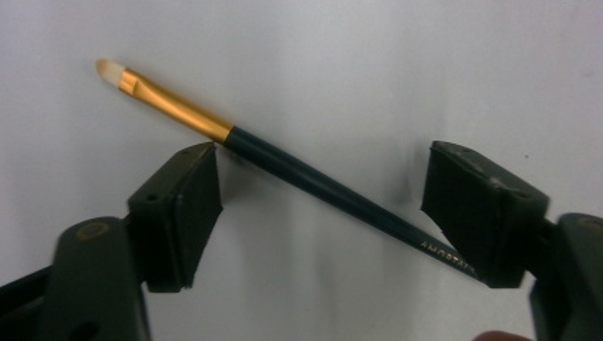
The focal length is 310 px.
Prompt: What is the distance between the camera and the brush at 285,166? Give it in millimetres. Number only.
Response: 101

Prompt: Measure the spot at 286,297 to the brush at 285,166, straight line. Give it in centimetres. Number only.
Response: 4.9

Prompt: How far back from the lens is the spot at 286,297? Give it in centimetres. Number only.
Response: 11.2

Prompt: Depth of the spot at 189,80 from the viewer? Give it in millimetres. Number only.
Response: 98

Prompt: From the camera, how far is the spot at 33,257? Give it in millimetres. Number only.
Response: 99

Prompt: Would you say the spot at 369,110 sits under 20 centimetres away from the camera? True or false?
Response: true

